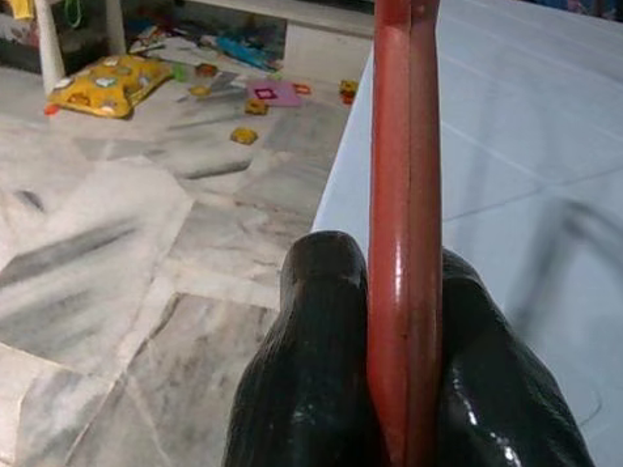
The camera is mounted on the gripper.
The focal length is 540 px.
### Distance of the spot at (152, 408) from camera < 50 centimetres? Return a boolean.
false

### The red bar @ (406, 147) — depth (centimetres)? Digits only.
7.1

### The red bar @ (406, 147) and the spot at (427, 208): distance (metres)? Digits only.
0.009

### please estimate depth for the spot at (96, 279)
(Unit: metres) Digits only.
1.141

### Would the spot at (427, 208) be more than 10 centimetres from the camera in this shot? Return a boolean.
false

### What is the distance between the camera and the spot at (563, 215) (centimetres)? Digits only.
29.5

